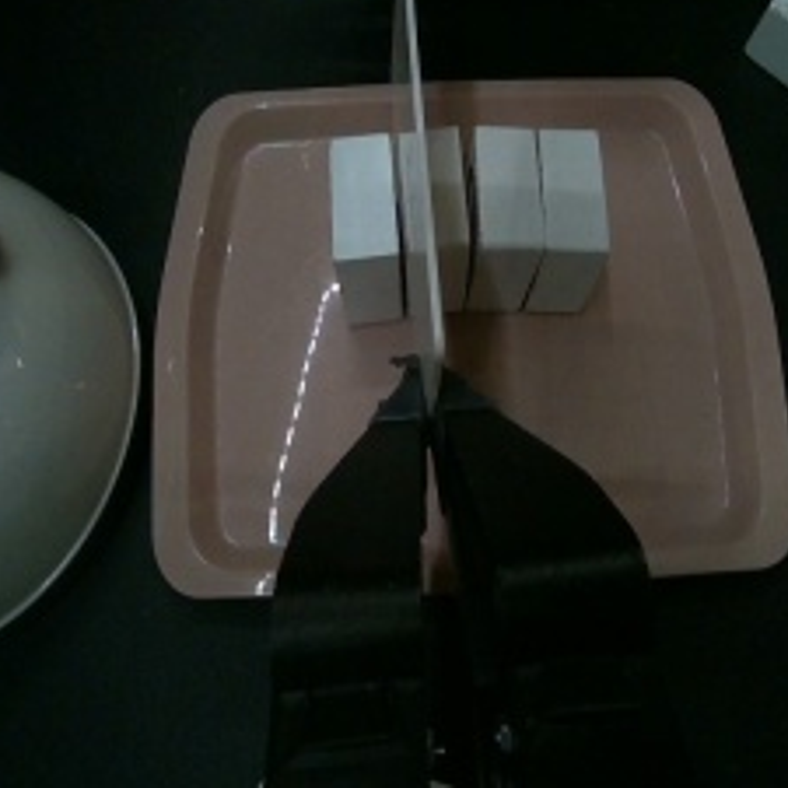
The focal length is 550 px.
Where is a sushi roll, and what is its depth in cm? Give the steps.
Location: (530, 215)
Edge pixels: (479, 218), (542, 219)
Span in the image = sqrt((542 - 479)**2 + (219 - 218)**2) = 63 px
Physical span ~ 2.0 cm
Distance from the camera = focal length * physical span / span in the image = 550 * 2.0 / 63 = 17.5 cm
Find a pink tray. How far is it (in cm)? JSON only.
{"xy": [705, 383], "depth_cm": 19.7}
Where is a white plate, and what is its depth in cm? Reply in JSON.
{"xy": [22, 418], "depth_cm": 15.5}
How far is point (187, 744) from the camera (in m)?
0.170
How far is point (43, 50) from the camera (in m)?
0.235
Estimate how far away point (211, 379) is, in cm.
19.6
